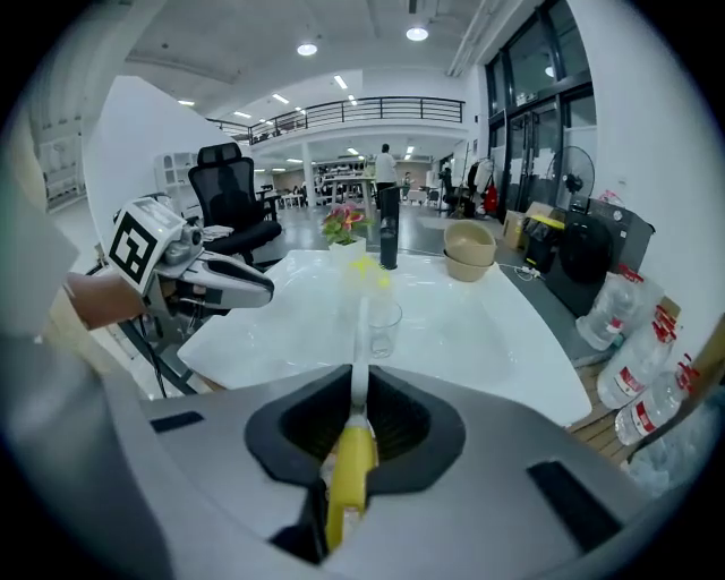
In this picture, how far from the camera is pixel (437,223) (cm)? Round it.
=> 289 centimeters
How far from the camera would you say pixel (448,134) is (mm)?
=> 3535 millimeters
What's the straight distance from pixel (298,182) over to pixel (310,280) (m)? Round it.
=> 5.73 meters
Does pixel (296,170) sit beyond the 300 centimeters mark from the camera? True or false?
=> true
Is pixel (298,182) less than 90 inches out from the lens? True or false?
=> false
